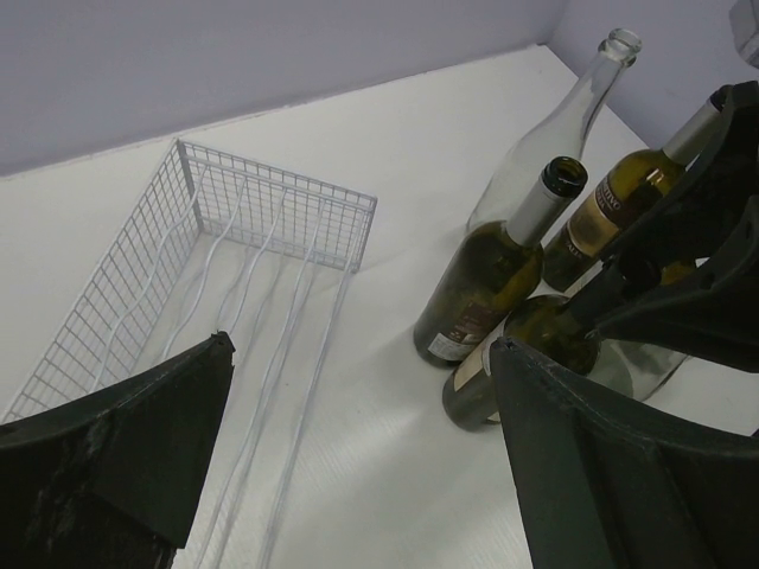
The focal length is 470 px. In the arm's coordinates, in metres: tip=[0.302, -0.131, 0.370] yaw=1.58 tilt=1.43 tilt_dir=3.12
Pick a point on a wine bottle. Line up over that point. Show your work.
Wine bottle: pixel (644, 177)
Where the gripper would land: (310, 498)
Gap right in the image ≈ 0.301 m
Gap up in the image ≈ 0.273 m
Image right, in the arm's axes = (cos(yaw), sin(yaw)) = (cos(1.58), sin(1.58)) = (-0.009, 1.000)
Image up, in the arm's axes = (-sin(yaw), cos(yaw)) = (-1.000, -0.009)
Move = gap right × image right + gap up × image up = 0.301 × (-0.009, 1.000) + 0.273 × (-1.000, -0.009) = (-0.276, 0.299) m
New position = tip + move = (0.302, -0.131) + (-0.276, 0.299) = (0.026, 0.168) m
Length of the move = √((-0.276)² + 0.299²) = 0.407 m
Lined up before moving (within 0.02 m)? 0.407 ≥ 0.02, so no
